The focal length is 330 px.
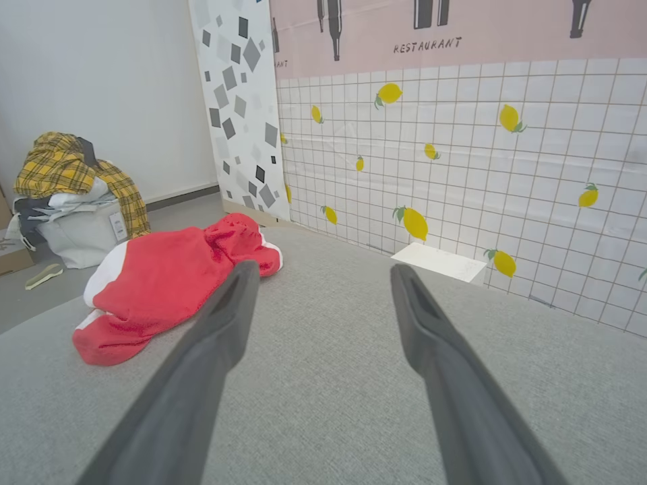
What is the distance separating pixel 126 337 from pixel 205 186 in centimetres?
187.8

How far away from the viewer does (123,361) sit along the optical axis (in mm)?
316

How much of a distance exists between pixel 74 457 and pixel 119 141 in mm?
1785

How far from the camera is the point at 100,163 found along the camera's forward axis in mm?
1295

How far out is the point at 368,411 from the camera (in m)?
0.248

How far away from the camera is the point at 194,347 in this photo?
0.248 feet

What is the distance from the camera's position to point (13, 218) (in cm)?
117.9

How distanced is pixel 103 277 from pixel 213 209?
1.491 m

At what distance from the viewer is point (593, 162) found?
2.174ft

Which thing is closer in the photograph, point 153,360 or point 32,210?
point 153,360

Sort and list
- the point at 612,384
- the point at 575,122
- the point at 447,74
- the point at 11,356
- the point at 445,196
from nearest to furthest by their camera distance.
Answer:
the point at 612,384, the point at 11,356, the point at 575,122, the point at 447,74, the point at 445,196

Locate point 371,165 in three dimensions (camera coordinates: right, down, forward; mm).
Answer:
(147, -235, 1020)

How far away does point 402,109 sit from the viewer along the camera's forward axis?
89.1cm

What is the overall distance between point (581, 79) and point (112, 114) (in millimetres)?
1834

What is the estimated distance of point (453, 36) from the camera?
75.0 cm

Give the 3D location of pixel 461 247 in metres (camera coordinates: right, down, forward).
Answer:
(0.375, 0.014, 0.915)

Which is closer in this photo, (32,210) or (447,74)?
(447,74)

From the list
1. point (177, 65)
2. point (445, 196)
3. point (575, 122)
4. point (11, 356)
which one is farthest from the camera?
point (177, 65)

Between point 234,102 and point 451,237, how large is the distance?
39.50 inches

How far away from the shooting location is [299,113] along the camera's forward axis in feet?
3.735

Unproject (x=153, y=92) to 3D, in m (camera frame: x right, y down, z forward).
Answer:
(-0.881, -0.779, 1.688)

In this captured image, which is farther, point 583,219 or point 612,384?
point 583,219

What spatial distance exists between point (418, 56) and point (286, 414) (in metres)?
0.853
